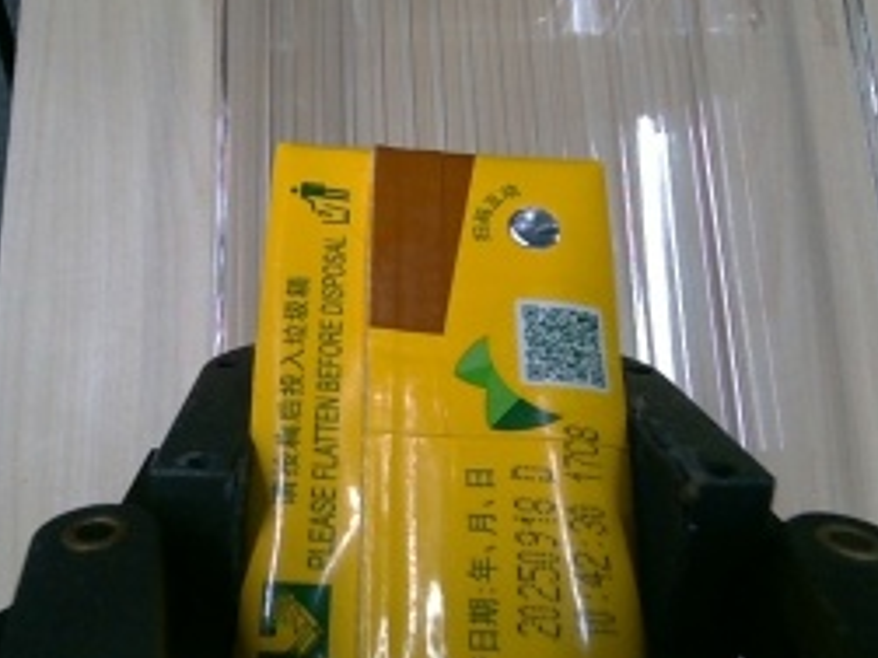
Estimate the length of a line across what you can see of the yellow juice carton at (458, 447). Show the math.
Actual size ≈ 3.9 cm
Edge pixels: (252, 438), (623, 455)
Size in the image = √((623 - 252)² + (455 - 438)²) = 371 px
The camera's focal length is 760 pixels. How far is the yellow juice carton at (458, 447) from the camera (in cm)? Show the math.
Distance = focal length · actual size / size in the image = 760 · 3.9 / 371 = 8.0 cm
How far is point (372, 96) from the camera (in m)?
0.263
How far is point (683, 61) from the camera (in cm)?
26.4
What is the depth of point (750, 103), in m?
0.260
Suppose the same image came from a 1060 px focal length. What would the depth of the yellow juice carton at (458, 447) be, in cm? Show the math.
Distance = focal length · actual size / size in the image = 1060 · 3.9 / 371 = 11.1 cm
